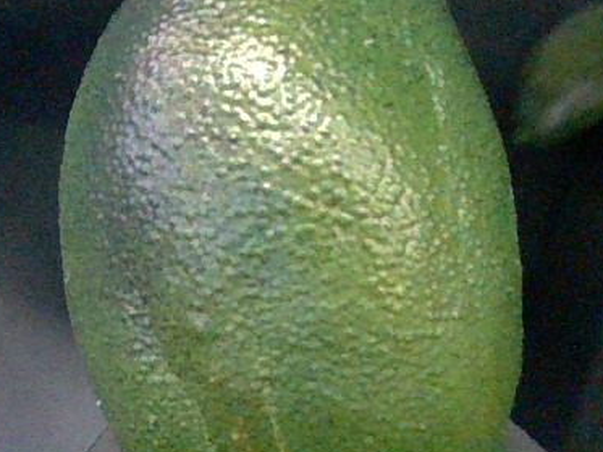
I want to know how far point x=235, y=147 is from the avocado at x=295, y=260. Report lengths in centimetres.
around 1.2 cm
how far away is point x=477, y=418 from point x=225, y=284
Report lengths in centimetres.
around 3.0 cm
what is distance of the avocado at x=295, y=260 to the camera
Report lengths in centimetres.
around 6.0 cm
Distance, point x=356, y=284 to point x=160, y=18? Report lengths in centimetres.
around 3.3 cm
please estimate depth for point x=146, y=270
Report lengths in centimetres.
around 6.3 cm
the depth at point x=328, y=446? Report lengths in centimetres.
around 6.2 cm
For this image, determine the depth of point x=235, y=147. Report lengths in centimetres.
around 6.1 cm
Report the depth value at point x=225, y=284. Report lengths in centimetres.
around 6.1 cm
